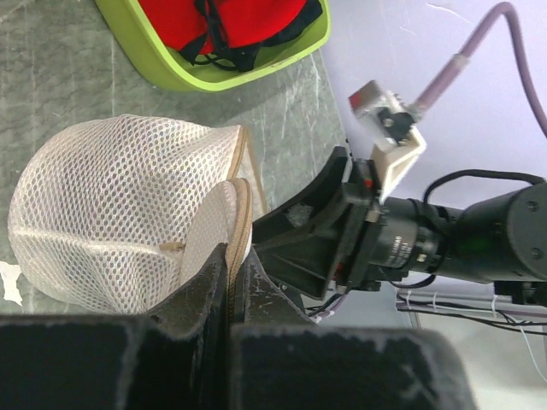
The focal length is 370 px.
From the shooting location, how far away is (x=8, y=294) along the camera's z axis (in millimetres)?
283

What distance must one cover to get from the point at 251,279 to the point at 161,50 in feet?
0.95

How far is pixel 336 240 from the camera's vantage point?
27.0 cm

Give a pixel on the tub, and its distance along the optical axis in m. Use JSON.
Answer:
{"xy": [166, 76], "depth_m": 0.360}

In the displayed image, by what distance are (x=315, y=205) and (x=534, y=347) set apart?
64.1cm

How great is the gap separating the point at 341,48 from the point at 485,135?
0.31 meters

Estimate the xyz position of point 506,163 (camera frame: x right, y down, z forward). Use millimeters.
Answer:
(394, -70, 643)

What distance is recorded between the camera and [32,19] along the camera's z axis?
318 mm

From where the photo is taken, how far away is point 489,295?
2.381 feet

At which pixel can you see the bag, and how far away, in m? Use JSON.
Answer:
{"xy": [105, 206], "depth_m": 0.253}

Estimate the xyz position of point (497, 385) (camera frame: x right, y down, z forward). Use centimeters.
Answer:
(45.7, 36.9, 76.9)

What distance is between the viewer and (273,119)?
0.56 metres

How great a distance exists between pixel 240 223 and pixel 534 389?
856 millimetres

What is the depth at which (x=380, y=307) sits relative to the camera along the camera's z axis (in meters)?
0.77

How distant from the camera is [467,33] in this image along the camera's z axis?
1.980 feet

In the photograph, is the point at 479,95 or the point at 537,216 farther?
the point at 479,95

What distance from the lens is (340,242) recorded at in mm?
265

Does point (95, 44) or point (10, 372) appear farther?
point (95, 44)

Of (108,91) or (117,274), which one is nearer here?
(117,274)
